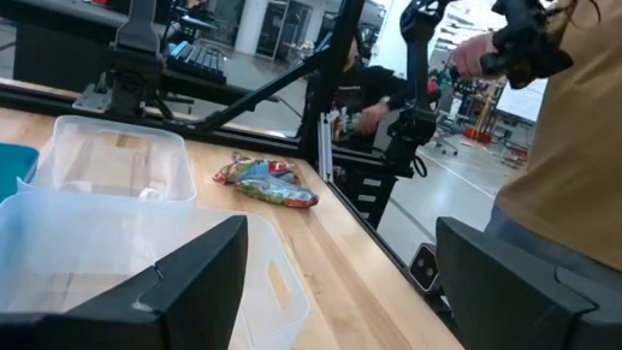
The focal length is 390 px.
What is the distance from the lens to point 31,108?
700 mm

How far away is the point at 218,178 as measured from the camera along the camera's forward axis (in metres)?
0.652

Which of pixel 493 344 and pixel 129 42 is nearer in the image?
pixel 493 344

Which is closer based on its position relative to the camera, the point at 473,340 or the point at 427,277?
the point at 473,340

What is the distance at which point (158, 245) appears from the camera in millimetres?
361

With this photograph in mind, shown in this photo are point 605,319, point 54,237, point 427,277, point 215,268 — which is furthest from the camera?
point 427,277

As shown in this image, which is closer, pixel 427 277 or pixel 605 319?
pixel 605 319

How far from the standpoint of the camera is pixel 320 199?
690mm

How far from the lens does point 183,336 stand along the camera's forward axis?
0.062m

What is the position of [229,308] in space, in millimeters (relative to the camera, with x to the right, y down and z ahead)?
(-18, 29, 86)

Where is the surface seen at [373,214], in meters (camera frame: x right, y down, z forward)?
(0.164, 0.104, 1.033)

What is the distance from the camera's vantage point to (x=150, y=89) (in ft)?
2.115

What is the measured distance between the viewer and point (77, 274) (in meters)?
0.338

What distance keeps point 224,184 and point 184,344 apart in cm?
60.2

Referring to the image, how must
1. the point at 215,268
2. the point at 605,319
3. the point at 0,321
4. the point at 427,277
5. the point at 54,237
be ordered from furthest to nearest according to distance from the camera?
the point at 427,277, the point at 54,237, the point at 215,268, the point at 605,319, the point at 0,321

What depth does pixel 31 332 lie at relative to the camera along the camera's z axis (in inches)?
1.32

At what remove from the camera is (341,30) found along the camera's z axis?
0.773 m

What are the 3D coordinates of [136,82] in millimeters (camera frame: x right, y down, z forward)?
(-288, -153, 632)

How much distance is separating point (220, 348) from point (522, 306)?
59 mm

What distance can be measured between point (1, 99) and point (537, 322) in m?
0.875

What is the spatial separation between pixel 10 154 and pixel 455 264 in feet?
1.410

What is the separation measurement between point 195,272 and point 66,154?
0.472 m
